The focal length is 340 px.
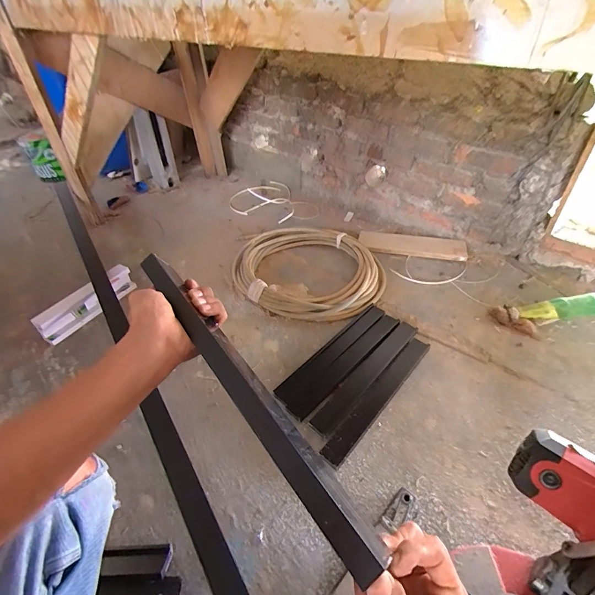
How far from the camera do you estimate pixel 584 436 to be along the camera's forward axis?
67.8 centimetres

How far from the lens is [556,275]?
1038 mm

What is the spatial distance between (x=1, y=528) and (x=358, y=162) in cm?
130.2

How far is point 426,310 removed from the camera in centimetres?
95.2

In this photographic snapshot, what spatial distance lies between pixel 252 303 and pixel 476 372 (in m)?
0.602

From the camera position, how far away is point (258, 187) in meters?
1.519

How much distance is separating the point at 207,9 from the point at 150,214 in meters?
1.072

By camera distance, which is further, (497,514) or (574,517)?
(497,514)

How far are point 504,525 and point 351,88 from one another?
1211mm

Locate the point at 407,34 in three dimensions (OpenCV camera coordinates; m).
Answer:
(0.100, -0.239, 0.312)

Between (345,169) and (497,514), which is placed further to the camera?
(345,169)

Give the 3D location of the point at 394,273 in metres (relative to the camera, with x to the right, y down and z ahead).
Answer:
(0.304, -0.075, 1.071)

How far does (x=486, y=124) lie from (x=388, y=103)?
0.985 ft

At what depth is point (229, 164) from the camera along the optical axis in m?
1.716

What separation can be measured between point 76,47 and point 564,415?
1256mm

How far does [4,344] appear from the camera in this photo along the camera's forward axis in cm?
90.1

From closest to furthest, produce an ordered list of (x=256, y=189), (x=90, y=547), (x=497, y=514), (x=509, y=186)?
(x=90, y=547), (x=497, y=514), (x=509, y=186), (x=256, y=189)

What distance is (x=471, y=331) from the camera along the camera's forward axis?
0.885 meters

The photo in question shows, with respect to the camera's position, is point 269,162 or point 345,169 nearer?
point 345,169

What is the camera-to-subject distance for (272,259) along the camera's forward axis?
115.7cm

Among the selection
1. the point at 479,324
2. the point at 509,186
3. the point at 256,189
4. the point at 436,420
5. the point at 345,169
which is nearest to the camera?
the point at 436,420

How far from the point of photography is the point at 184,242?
4.000ft

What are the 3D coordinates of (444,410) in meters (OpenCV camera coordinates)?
(0.317, 0.244, 0.736)
